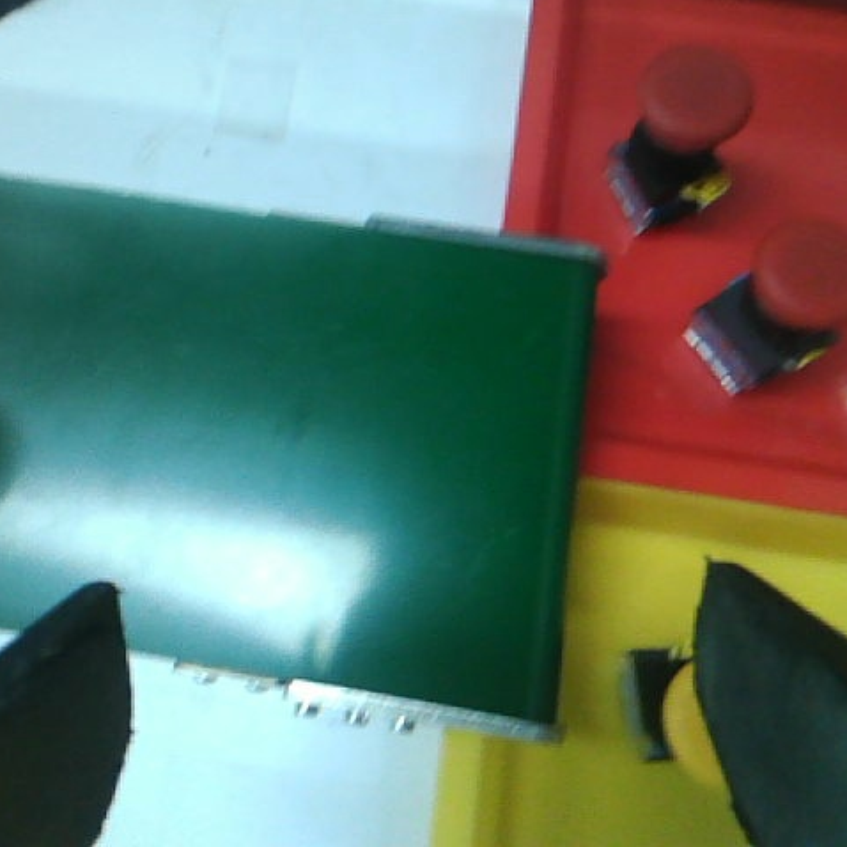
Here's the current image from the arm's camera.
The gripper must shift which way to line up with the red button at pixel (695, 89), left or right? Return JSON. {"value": "right"}
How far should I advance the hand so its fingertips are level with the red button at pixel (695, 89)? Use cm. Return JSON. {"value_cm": 21.5}
